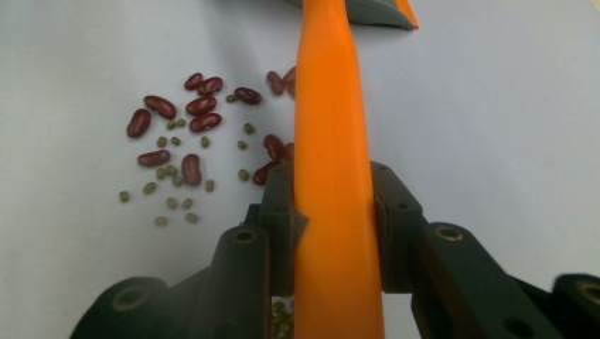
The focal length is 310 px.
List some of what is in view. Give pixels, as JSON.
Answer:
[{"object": "small brush", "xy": [329, 106]}]

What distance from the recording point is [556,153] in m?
0.192

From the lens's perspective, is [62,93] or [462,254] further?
[62,93]

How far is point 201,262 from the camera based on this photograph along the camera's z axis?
0.131 m

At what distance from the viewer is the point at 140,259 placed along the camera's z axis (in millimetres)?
128

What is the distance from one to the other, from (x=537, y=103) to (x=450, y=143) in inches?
3.26

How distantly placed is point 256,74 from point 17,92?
118 millimetres

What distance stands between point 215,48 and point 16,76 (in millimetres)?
100

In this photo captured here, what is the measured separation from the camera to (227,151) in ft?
0.506

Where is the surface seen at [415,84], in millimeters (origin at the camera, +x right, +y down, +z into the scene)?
(75, -55, 196)

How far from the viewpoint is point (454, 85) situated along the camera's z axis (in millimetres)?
202

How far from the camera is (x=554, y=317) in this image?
0.057 m

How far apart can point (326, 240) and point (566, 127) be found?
21.8 centimetres

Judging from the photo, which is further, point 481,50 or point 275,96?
point 481,50

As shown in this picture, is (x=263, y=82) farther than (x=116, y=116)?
Yes

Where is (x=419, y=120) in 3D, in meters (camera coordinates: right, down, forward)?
(0.072, -0.029, 0.184)

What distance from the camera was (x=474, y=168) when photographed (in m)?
0.176

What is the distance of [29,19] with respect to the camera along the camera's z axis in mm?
168
